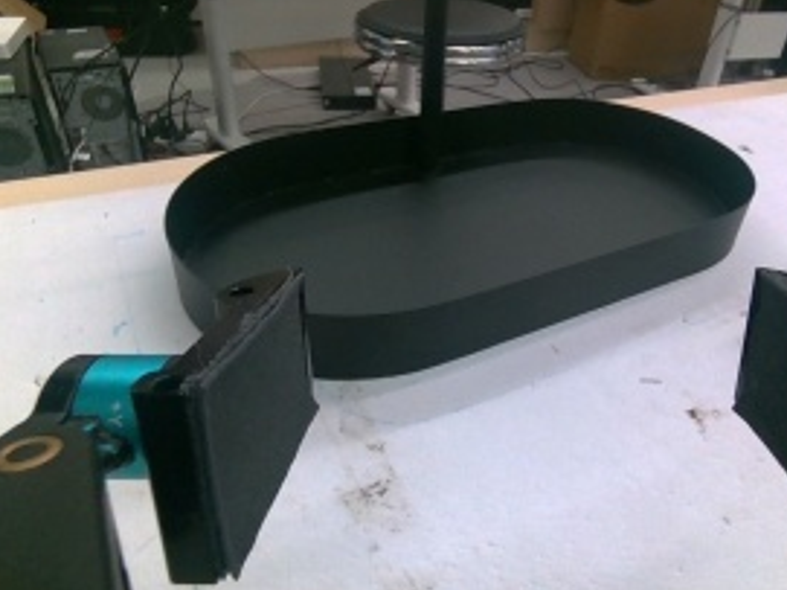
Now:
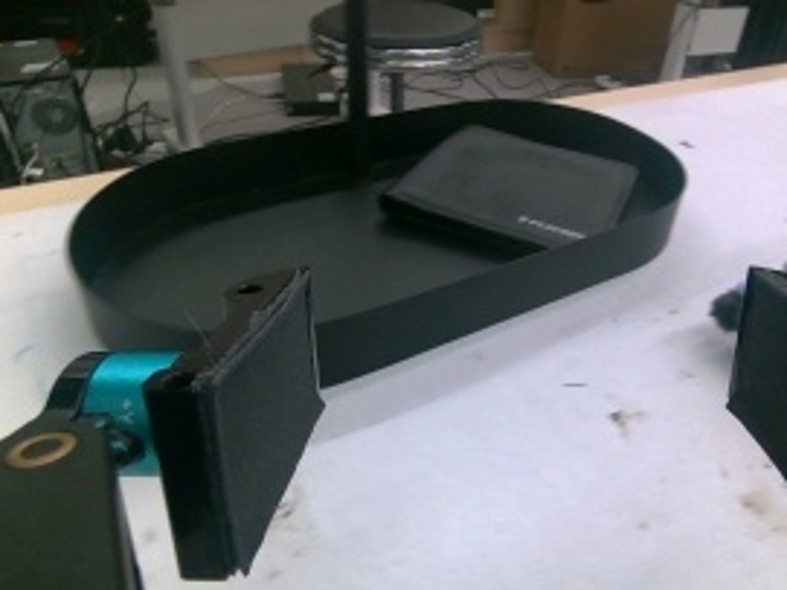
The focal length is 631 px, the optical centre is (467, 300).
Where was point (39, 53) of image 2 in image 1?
[89, 41]
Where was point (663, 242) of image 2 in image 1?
[729, 245]
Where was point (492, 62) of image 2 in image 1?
[527, 61]
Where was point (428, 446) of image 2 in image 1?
[512, 433]
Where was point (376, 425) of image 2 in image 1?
[460, 411]
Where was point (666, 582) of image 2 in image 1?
[751, 575]
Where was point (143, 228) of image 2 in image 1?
[225, 212]
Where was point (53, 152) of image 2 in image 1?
[100, 138]
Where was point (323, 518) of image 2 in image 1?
[417, 497]
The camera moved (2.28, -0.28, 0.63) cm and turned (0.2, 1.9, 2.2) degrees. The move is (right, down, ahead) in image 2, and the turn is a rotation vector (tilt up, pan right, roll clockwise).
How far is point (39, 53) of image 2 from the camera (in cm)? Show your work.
Same point in image 1: (89, 41)
Lens distortion: small
Corrected for the turn = (89, 41) rotated by (-0.2, -1.9, -2.2) degrees = (51, 54)
Disparity in x = 51 - 39 = 12 px
Pixels from centre = 51 - 467 = -416 px
Depth = (focal length × move right - pixels from centre × move ahead) / disparity = (631 × 2.28 - (-416) × 0.63) / 12 = (1438.68 - (-262.08)) / 12 = 1700.76 / 12 = 141.7 cm
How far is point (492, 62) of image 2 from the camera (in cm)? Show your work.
Same point in image 1: (527, 61)
Lens distortion: small
Corrected for the turn = (527, 61) rotated by (-0.2, -1.9, -2.2) degrees = (497, 62)
Disparity in x = 497 - 492 = 5 px, too small to triangulate
Estimated depth ≈ 268.8 cm
